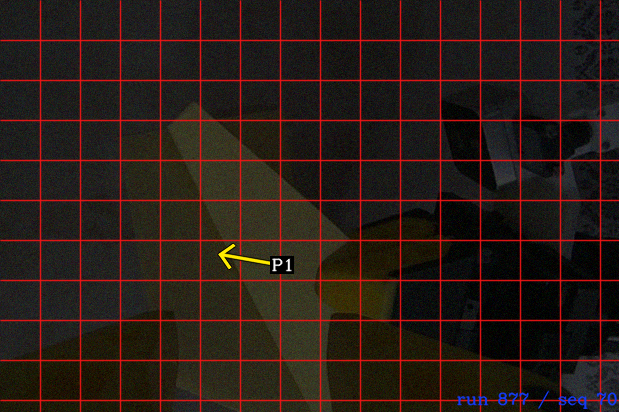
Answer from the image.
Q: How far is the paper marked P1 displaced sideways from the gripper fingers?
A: Roughly 1.4 centimeters to the left for the paper marked P1.
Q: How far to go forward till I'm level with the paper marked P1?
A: About 11.0 centimeters along the axis.
